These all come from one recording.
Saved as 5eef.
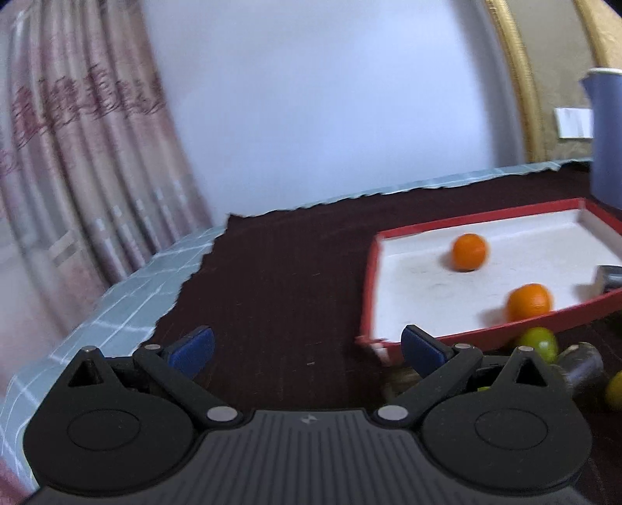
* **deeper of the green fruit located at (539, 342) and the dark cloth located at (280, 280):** dark cloth
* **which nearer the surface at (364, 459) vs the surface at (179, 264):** surface at (364, 459)
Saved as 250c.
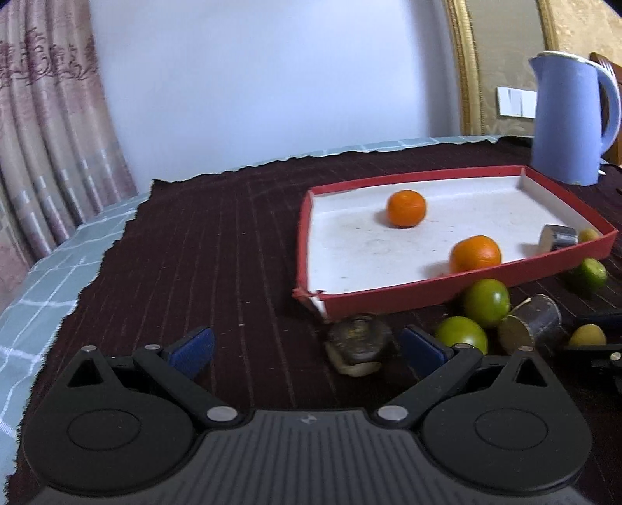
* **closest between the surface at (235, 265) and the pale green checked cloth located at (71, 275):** surface at (235, 265)
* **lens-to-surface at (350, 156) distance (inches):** 21.6
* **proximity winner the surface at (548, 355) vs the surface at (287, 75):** surface at (548, 355)
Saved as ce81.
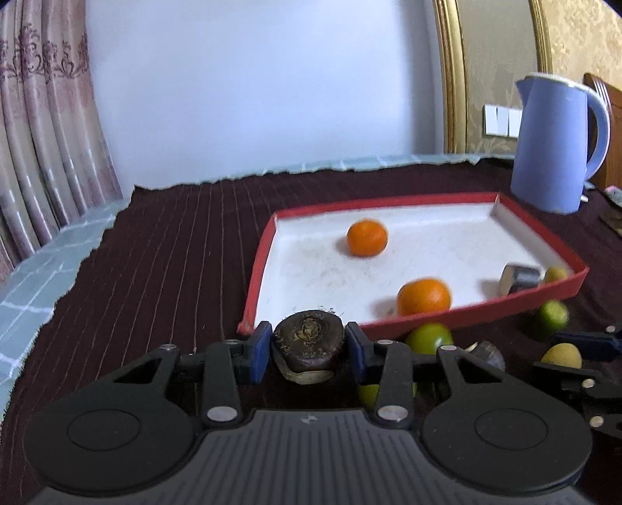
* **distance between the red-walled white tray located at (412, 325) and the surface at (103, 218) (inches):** 26.9
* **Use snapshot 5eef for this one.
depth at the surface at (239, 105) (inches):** 36.8
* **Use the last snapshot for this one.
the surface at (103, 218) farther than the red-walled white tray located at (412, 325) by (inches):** 14.6
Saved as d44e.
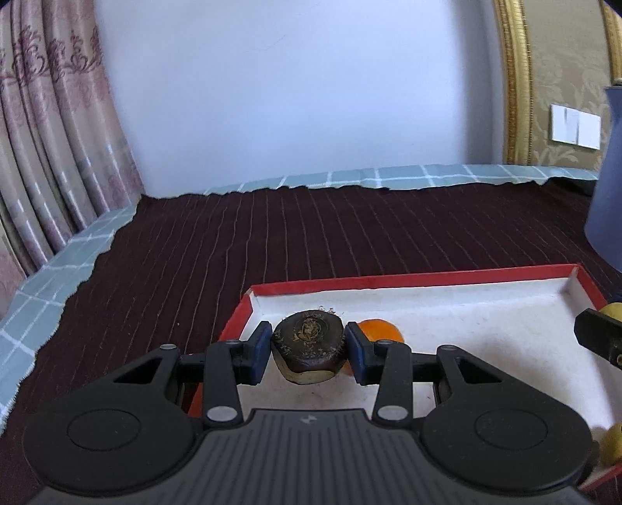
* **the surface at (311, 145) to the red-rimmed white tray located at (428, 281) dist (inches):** 25.8
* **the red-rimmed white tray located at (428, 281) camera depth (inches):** 8.7
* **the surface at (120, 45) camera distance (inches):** 25.6
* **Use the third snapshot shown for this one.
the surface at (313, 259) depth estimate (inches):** 12.4
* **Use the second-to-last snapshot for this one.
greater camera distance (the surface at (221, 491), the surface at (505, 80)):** surface at (505, 80)
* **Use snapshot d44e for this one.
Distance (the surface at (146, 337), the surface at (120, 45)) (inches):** 41.2
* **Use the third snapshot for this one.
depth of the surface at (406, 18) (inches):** 24.3
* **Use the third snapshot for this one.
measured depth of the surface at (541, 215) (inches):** 13.7
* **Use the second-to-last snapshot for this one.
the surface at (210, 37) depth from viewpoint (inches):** 27.2
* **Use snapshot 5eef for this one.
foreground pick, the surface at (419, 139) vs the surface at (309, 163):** surface at (419, 139)
